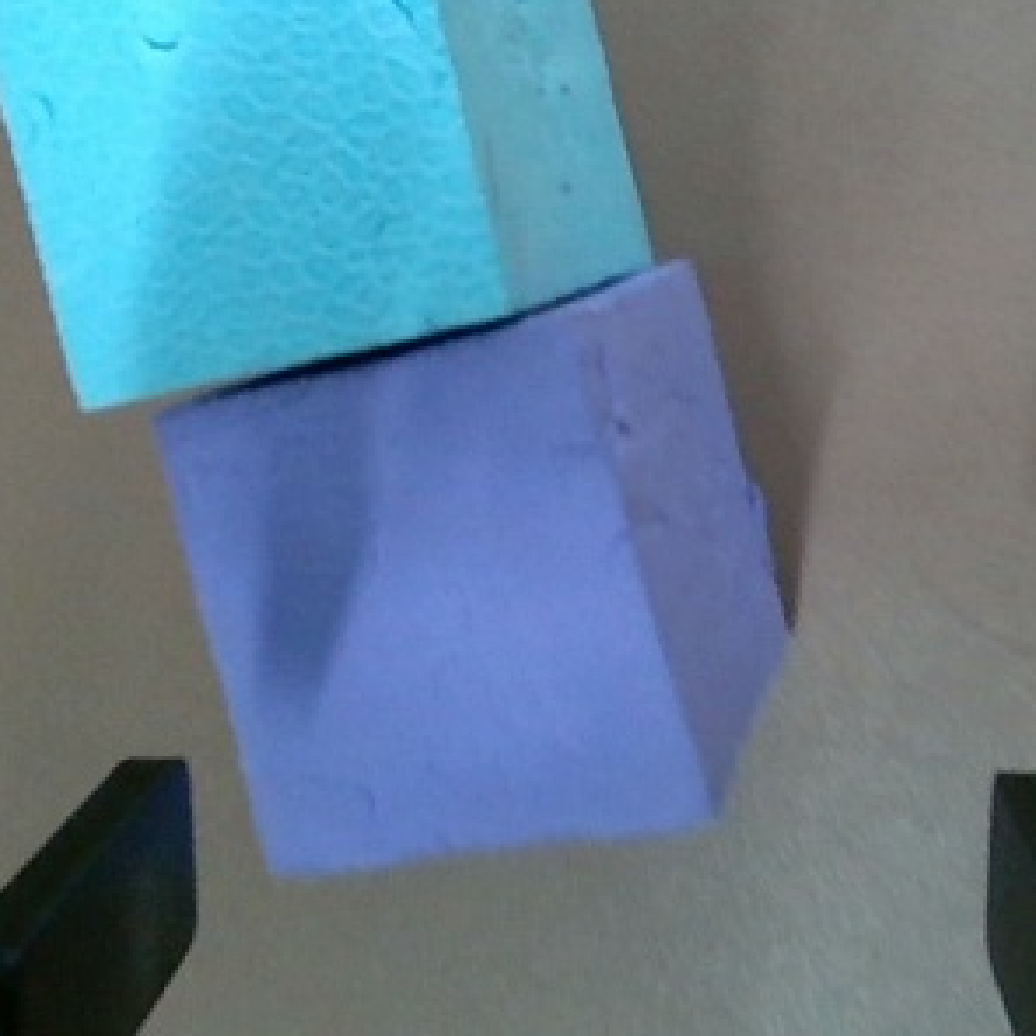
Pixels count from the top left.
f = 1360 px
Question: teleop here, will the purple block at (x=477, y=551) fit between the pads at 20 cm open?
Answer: Yep

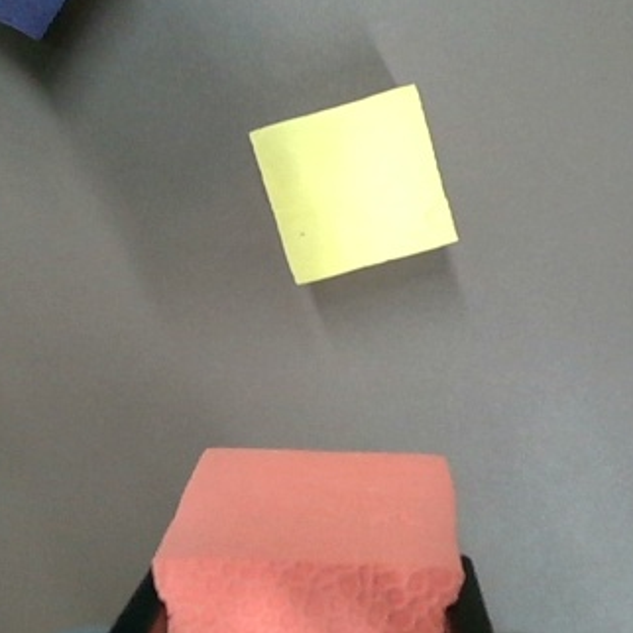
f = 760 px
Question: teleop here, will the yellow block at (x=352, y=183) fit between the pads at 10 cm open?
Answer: Yep

